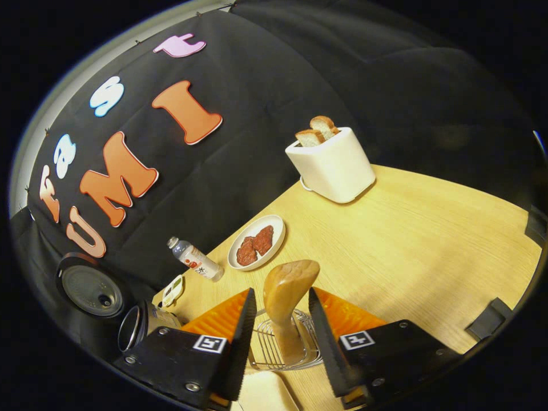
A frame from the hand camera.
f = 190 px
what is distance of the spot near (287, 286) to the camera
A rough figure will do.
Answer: approximately 0.11 m
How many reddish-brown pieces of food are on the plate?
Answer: Two
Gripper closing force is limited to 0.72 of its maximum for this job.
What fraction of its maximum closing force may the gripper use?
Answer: The gripper may use up to 0.72 of its maximum closing force.
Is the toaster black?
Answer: No, it's white
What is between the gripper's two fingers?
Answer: A light brown, bread-like object
